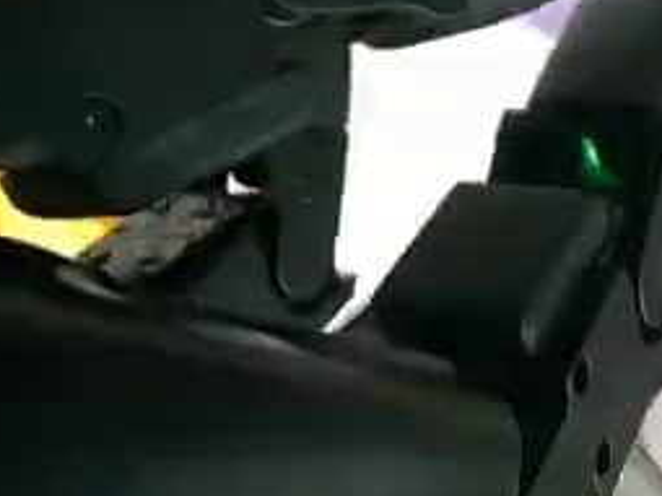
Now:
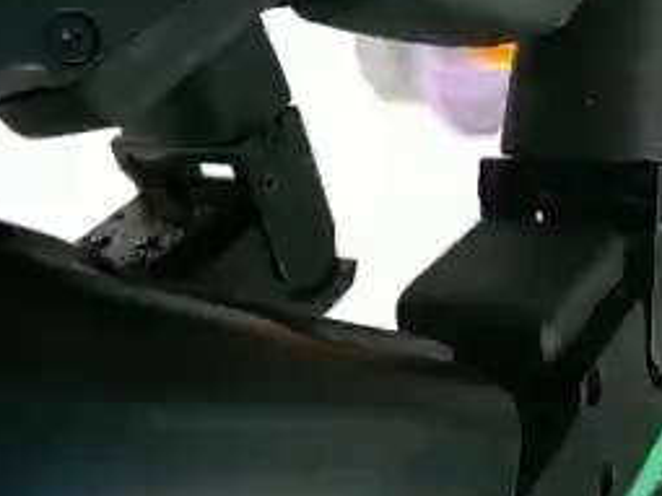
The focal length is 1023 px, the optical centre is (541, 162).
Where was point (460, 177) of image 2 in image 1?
[520, 64]
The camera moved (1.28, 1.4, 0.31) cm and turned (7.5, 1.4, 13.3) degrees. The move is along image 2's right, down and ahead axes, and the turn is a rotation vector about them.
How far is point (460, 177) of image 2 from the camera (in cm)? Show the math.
Match in image 1: (520, 64)
Lens distortion: small
Corrected for the turn = (520, 64) rotated by (-7.5, -1.4, -13.3) degrees = (489, 207)
Disparity in y = 207 - 177 = 30 px
Pixels from centre = 207 - 162 = 45 px
Depth = (focal length × move down - pixels from centre × move ahead) / disparity = (1023 × 1.4 - 45 × 0.31) / 30 = (1432.2 - 13.95) / 30 = 1418.25 / 30 = 47.3 cm
